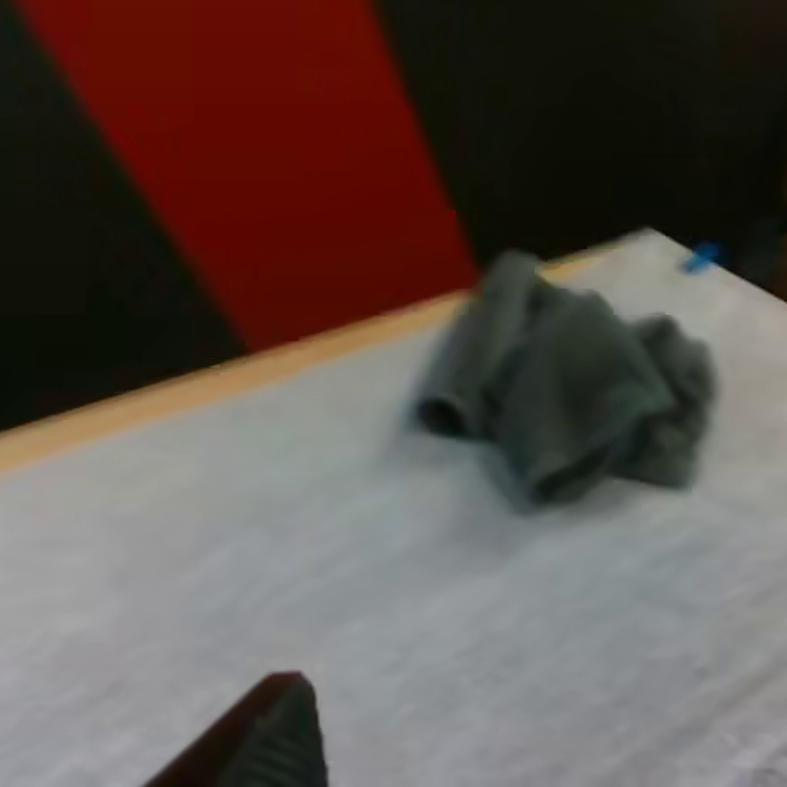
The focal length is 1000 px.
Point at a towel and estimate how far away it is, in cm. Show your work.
Location: (582, 394)
Opposite edges: (446, 340), (697, 453)
Size in the image = √((697 − 446)² + (453 − 340)²) = 275 px
Real size ≈ 19.8 cm
Distance from the camera = focal length × real size / size in the image = 1000 × 19.8 / 275 = 72.0 cm
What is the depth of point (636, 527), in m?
0.581
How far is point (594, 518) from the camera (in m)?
0.585
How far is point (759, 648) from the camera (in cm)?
51.5
